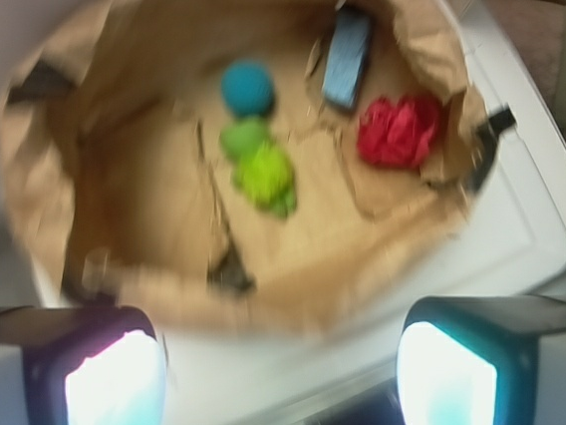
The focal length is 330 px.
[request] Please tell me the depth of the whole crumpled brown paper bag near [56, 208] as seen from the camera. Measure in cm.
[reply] 15.5 cm.
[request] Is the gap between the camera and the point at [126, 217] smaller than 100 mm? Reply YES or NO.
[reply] NO.
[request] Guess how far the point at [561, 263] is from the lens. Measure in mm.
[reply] 247 mm.
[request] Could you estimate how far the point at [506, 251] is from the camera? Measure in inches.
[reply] 9.9 in.
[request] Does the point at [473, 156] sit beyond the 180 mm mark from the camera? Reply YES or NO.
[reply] NO.
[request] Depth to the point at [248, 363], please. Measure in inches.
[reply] 9.8 in.
